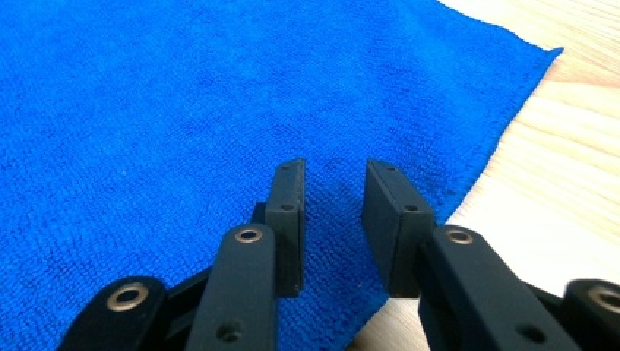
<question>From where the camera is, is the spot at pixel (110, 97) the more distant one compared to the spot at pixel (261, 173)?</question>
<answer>yes</answer>
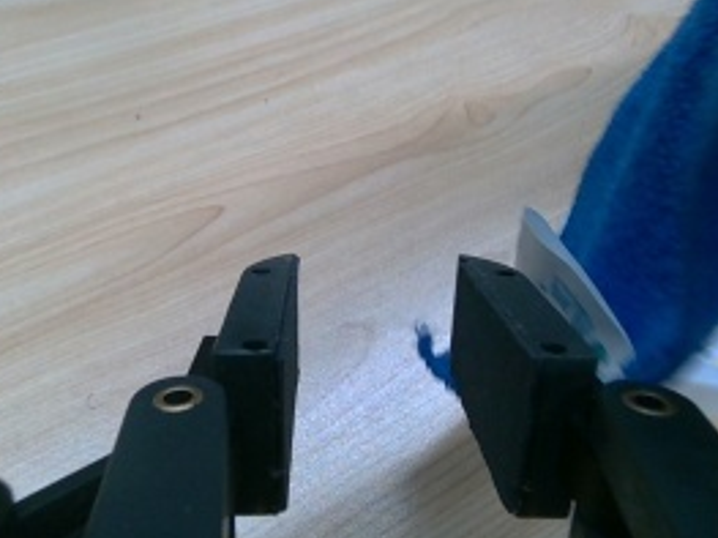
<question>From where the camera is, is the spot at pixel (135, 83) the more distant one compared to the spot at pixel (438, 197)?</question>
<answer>yes</answer>
